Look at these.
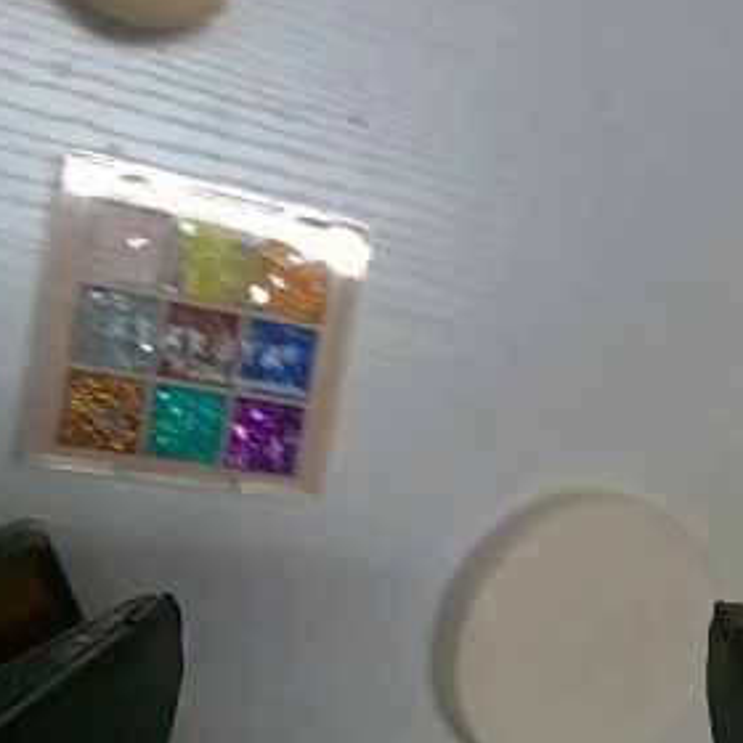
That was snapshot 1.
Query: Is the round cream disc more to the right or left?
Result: right
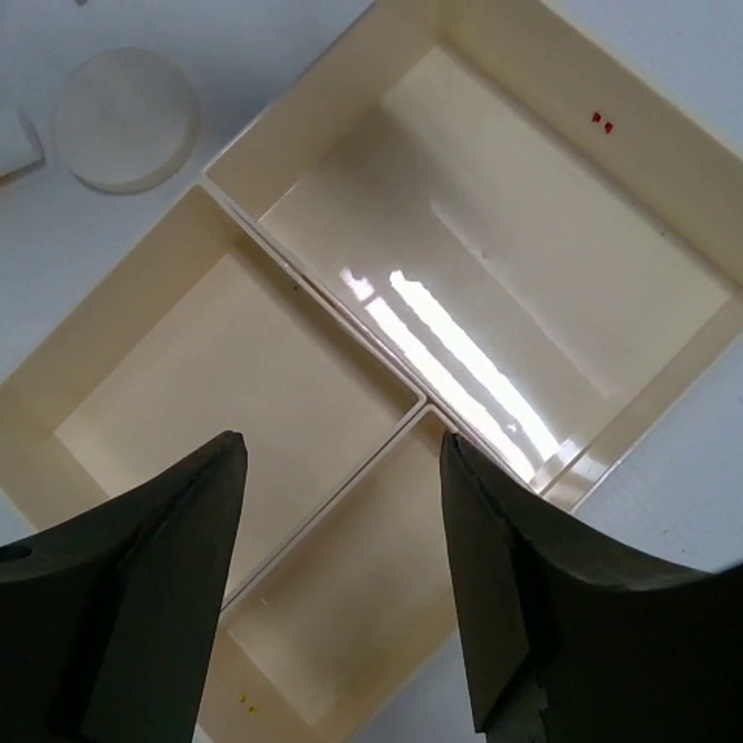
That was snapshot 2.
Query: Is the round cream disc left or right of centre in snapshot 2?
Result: left
